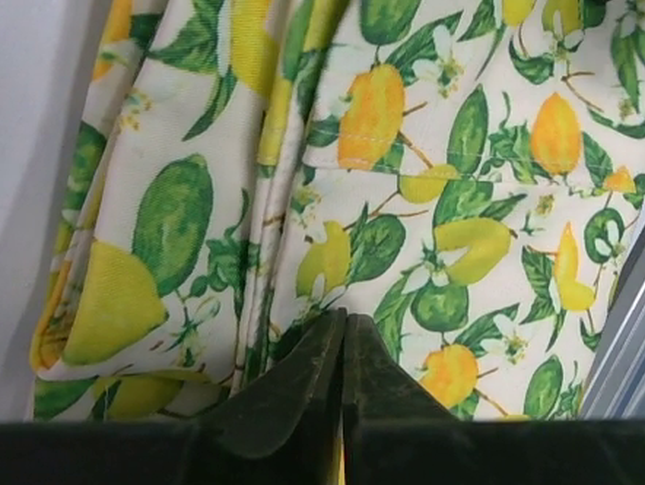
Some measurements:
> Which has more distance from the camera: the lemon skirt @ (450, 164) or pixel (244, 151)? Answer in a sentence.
From the camera's viewpoint, the farther of pixel (244, 151) and the lemon skirt @ (450, 164) is the lemon skirt @ (450, 164).
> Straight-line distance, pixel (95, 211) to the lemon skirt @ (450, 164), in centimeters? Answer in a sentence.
The segment joining pixel (95, 211) and the lemon skirt @ (450, 164) has a length of 9 centimeters.
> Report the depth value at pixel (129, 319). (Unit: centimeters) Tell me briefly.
The camera is separated from pixel (129, 319) by 11 centimeters.
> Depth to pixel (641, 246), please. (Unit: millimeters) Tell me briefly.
Looking through the camera, pixel (641, 246) is about 296 millimeters away.
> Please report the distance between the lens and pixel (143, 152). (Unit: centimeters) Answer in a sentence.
Relative to the camera, pixel (143, 152) sits at a depth of 11 centimeters.
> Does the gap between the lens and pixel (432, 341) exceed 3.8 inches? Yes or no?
yes
